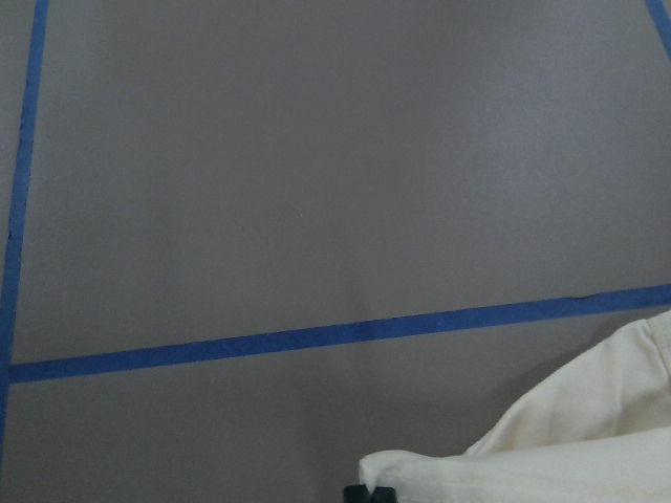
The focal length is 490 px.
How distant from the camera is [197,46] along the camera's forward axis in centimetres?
31.1

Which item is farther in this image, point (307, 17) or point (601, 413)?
point (307, 17)

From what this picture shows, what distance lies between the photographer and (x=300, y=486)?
0.224 meters

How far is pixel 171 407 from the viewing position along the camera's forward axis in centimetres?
24.0

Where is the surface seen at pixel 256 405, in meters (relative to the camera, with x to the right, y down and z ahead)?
(-0.039, 0.073, 0.237)

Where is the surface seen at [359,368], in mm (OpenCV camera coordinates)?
(11, 56, 238)

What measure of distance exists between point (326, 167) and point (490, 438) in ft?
0.528

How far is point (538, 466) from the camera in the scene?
18.2cm

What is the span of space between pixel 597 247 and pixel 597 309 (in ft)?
0.105

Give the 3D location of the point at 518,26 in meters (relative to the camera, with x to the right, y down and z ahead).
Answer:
(0.110, -0.137, 0.294)

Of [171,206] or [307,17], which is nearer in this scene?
[171,206]

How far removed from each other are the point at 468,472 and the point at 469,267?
10.2 centimetres

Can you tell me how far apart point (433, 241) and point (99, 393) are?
7.39 inches

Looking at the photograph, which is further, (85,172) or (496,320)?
(85,172)

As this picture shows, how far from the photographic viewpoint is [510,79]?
0.282 m

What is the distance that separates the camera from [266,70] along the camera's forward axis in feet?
0.984

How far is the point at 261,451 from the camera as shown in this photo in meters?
0.230

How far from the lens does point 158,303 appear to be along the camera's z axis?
25.8 cm

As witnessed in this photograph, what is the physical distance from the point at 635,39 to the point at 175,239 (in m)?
0.290

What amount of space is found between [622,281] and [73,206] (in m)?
0.299

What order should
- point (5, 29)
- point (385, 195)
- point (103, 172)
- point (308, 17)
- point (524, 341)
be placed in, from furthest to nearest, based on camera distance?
point (5, 29) > point (308, 17) > point (103, 172) > point (385, 195) > point (524, 341)

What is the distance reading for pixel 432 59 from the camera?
0.957ft

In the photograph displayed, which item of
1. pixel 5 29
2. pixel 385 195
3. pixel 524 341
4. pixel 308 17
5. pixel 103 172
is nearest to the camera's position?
pixel 524 341
